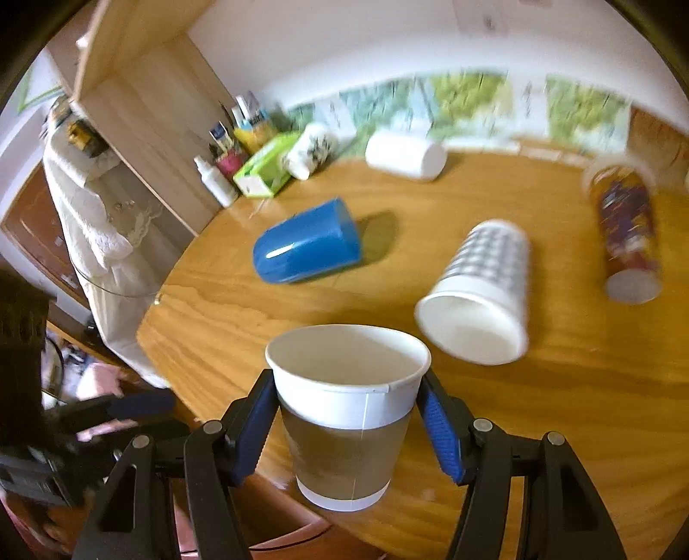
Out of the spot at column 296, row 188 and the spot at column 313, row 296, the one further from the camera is the spot at column 296, row 188.
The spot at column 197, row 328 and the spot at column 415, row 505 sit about 33 centimeters from each other.
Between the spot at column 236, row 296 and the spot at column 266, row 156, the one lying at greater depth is the spot at column 266, row 156.
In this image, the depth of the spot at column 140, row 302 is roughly 50 centimeters.
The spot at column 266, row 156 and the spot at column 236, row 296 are 26 centimeters apart.
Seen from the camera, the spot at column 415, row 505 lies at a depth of 14 centimeters.
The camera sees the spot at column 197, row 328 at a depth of 33 centimeters.
